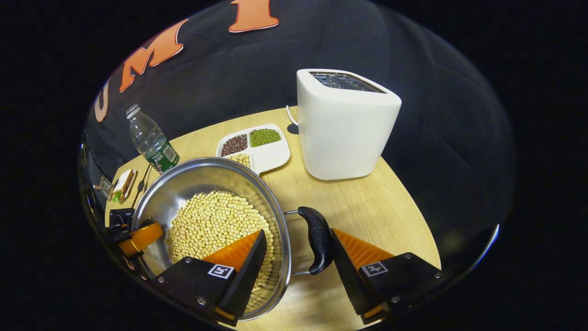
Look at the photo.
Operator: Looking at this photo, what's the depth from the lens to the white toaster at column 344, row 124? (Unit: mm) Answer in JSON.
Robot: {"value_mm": 156}
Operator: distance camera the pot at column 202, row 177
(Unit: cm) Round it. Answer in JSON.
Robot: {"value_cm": 21}
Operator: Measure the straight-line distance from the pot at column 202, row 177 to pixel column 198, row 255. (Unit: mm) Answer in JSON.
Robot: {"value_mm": 137}
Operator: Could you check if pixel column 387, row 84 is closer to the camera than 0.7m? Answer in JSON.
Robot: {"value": true}
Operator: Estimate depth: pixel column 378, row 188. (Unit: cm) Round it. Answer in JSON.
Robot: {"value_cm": 22}
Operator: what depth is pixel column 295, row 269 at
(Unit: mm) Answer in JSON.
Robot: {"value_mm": 161}
